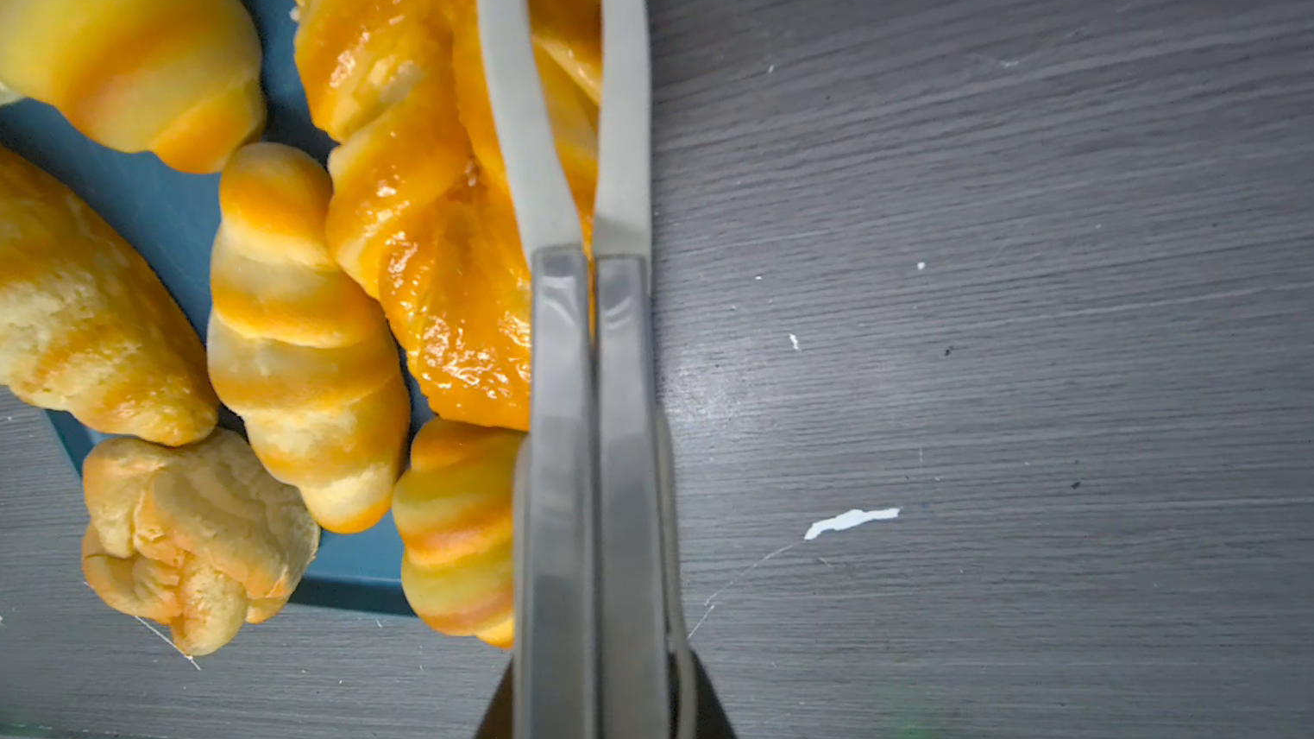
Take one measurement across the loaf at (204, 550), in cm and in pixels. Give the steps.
True size ≈ 8.9 cm
Edges: (98, 445), (271, 616)
Size in pixels = √((271 - 98)² + (616 - 445)²) = 243 px
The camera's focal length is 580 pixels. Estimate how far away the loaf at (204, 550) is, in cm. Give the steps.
Distance = focal length · true size / size in pixels = 580 · 8.9 / 243 = 21.2 cm
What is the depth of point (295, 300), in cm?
17.8
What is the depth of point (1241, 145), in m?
0.149
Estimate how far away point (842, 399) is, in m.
0.197
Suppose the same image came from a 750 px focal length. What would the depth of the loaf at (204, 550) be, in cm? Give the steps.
Distance = focal length · true size / size in pixels = 750 · 8.9 / 243 = 27.5 cm
